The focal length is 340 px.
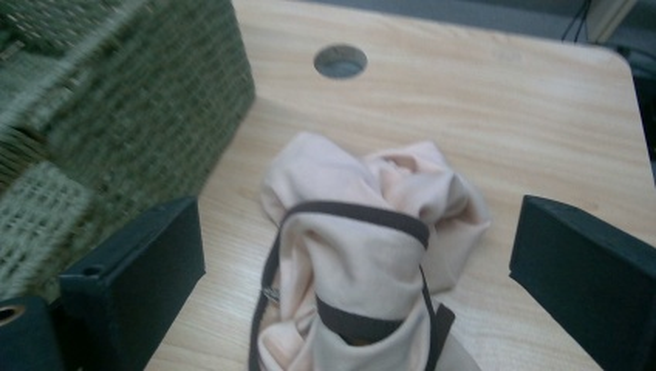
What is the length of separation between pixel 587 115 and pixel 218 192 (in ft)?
0.965

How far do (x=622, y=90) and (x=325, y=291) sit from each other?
315 millimetres

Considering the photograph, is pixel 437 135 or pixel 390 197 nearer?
pixel 390 197

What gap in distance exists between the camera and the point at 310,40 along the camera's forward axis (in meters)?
0.329

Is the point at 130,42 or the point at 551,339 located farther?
the point at 551,339

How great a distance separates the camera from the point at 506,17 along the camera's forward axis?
132.8cm

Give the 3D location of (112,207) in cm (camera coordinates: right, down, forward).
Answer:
(-10.9, 1.2, 16.9)

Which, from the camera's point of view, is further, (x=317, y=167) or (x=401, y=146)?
(x=401, y=146)

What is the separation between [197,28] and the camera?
7.76 inches

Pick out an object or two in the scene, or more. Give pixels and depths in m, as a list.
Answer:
- pink garment (364, 232): 0.136 m

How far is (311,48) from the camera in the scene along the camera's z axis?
32.3cm

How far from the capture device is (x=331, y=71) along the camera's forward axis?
1.007 ft

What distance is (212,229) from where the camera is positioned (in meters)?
0.226

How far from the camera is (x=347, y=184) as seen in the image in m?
0.161

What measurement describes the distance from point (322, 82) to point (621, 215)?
9.48 inches

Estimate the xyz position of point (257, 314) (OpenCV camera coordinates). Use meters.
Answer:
(-0.038, 0.070, 0.180)

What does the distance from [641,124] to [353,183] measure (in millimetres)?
253

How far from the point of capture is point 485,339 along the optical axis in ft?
0.610
